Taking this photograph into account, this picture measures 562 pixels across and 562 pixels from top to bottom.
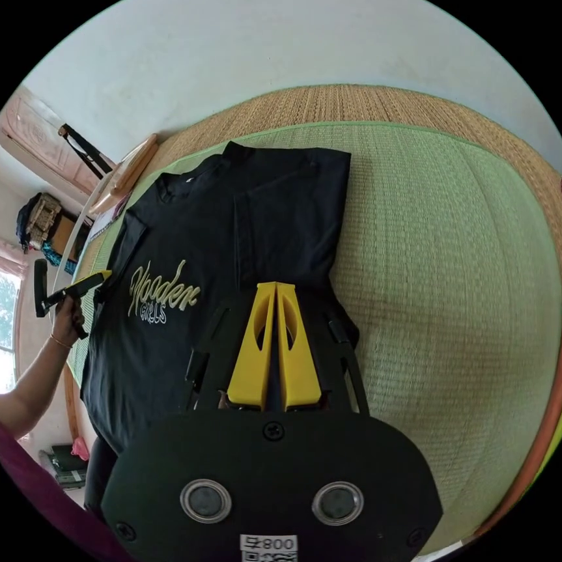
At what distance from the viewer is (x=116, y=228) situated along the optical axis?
0.497 metres

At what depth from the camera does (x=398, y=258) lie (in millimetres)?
188

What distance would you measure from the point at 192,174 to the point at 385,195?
0.422 meters

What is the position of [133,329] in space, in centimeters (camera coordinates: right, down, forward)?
(-29.4, 9.3, 28.3)

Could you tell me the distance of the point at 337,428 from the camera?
0.141ft

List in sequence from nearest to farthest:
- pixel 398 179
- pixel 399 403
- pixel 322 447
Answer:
1. pixel 322 447
2. pixel 399 403
3. pixel 398 179

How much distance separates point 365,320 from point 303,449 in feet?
0.537

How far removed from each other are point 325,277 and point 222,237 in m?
0.175

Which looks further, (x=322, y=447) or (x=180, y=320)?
(x=180, y=320)

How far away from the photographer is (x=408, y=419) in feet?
0.424

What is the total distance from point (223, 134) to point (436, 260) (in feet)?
1.995

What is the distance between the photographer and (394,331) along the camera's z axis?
0.544 feet

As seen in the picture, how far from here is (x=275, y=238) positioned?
0.788ft

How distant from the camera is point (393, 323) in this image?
169mm

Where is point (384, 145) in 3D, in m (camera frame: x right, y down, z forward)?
(0.186, -0.243, 0.246)

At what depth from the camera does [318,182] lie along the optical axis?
246 mm

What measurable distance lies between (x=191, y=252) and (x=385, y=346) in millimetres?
312

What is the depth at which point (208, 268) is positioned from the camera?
26.3 cm

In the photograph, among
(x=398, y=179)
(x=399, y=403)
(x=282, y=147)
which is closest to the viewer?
(x=399, y=403)

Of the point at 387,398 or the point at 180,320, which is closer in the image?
the point at 387,398

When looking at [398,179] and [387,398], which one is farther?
[398,179]

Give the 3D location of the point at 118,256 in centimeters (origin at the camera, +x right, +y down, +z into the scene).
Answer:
(-46.8, -7.7, 40.0)

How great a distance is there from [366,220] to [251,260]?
0.159 metres
